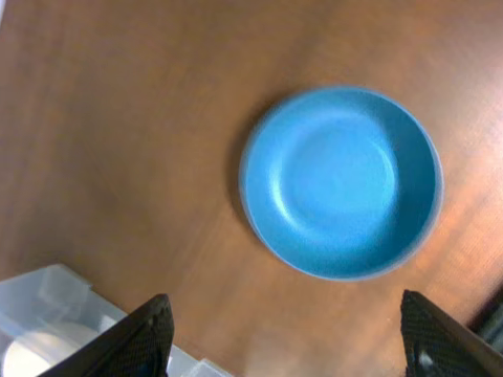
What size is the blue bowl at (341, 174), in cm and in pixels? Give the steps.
True span ≈ 21.4 cm
Opposite edges: (240, 183), (441, 183)
Span in pixels = 441 - 240 = 201 px
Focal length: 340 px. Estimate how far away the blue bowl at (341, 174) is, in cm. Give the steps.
Distance from the camera = focal length × true span / span in pixels = 340 × 21.4 / 201 = 36.2 cm
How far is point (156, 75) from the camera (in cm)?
42.9
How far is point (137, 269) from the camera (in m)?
0.489
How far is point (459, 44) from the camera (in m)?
0.344
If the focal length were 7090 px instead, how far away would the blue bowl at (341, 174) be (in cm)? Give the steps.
Distance from the camera = focal length × true span / span in pixels = 7090 × 21.4 / 201 = 754.9 cm
